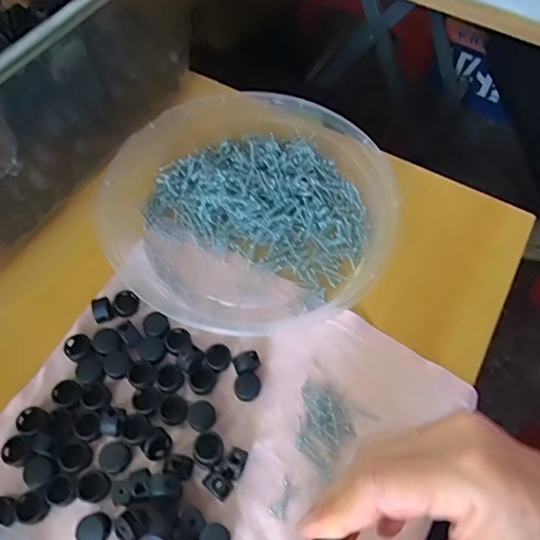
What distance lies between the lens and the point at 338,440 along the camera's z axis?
0.30 meters

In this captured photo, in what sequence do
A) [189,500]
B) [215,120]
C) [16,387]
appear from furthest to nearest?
[215,120] → [16,387] → [189,500]

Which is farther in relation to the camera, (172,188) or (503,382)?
(503,382)

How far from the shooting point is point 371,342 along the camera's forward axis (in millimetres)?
333

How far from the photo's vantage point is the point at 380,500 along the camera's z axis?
20.5cm

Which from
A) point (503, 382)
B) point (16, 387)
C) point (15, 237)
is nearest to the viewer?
point (16, 387)

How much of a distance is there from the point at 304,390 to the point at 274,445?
0.126 feet

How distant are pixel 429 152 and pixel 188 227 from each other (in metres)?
1.06

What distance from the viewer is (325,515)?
22.1 cm

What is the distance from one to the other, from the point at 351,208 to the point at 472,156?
1.02 metres

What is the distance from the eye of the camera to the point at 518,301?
3.136 ft

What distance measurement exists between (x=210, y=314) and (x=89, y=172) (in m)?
0.15

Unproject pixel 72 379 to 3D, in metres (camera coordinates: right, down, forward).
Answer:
(-0.124, 0.068, 0.311)

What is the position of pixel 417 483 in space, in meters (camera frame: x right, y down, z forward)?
(0.060, 0.087, 0.201)

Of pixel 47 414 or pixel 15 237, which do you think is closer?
pixel 47 414

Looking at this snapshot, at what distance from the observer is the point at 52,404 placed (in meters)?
0.30

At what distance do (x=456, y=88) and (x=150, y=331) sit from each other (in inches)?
43.55

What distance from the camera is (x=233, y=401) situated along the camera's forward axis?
31.3 centimetres

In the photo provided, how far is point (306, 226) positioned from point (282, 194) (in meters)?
0.03

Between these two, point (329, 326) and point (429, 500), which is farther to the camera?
point (329, 326)

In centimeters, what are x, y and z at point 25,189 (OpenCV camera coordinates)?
(-16.9, -5.6, 34.4)

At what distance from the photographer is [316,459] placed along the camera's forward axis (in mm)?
295

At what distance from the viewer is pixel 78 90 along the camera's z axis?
0.33 meters
